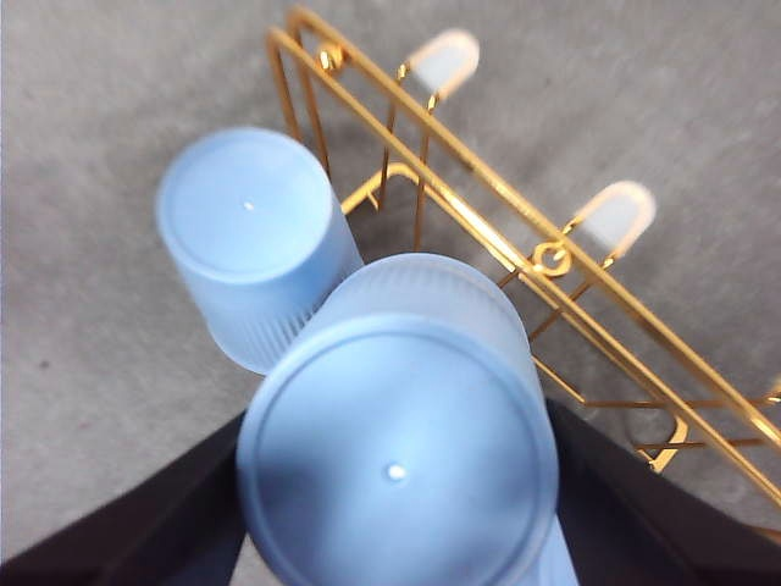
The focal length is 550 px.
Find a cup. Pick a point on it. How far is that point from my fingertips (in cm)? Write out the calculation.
Where the fingertips would meet: at (404, 423), depth ~ 12.3 cm
Cup: at (256, 235), depth ~ 18.1 cm
Forward = object depth - fingertip depth = 18.1 - 12.3 = 5.8 cm
Right of the fingertips ~ -4.8 cm
Down from the fingertips ~ -4.8 cm
Straight-line distance = sqrt(forward**2 + right**2 + down**2) = sqrt(5.8**2 + (-4.8)**2 + (-4.8)**2) = 8.9 cm
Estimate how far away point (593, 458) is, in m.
0.094
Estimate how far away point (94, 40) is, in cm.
36.5
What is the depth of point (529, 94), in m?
0.360
